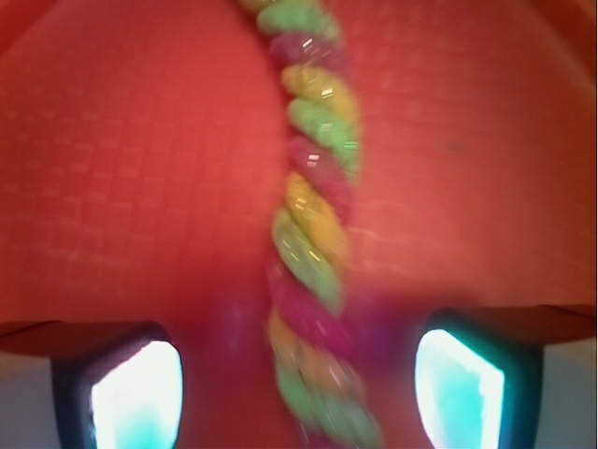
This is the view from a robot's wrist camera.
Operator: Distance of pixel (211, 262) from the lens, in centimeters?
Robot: 9.4 centimeters or so.
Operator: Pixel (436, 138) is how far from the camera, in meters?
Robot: Depth: 0.094 meters.
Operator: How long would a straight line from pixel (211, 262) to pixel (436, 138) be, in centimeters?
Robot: Roughly 7.9 centimeters.
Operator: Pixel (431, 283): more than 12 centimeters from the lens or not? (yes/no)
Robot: no
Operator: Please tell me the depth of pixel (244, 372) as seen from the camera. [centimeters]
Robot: Somewhere near 8.8 centimeters.
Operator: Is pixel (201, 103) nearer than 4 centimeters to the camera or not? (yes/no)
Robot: no
